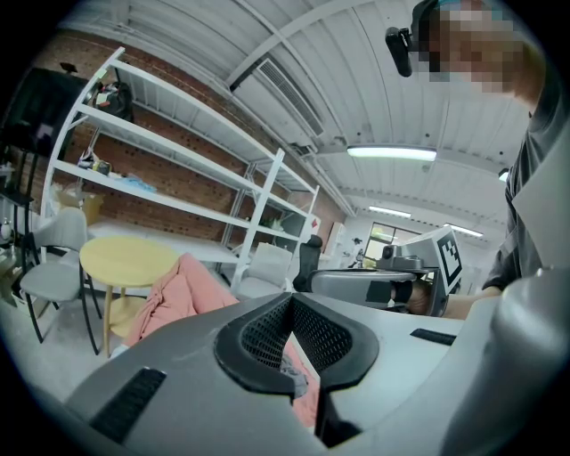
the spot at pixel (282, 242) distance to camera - 2.67 metres
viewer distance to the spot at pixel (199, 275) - 0.52 metres
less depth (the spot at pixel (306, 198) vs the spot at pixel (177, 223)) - the spot at pixel (177, 223)
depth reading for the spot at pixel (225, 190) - 1.84 metres
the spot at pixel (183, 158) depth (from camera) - 1.08 metres
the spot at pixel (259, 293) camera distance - 1.32 metres
